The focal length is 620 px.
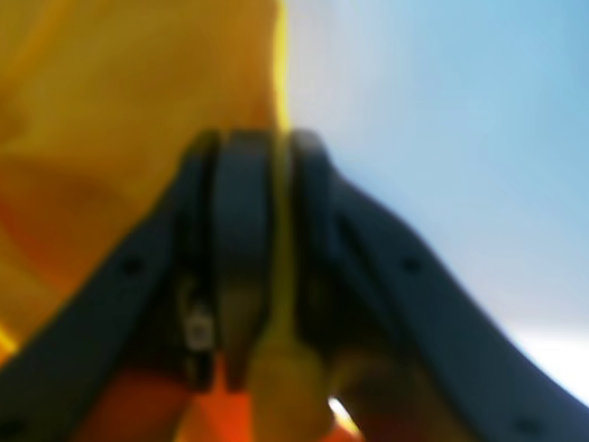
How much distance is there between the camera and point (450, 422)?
63 millimetres

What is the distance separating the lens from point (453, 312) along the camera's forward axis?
74 mm

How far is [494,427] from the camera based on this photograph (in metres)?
0.059

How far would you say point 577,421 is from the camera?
0.060 meters
